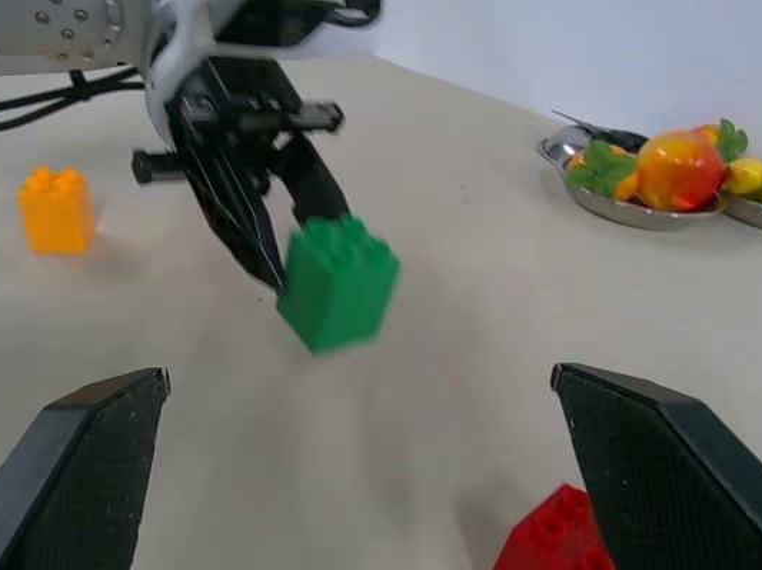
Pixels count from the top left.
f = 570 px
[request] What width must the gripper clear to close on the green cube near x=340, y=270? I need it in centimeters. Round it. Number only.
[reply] 4
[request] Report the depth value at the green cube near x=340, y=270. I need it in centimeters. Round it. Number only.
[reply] 20
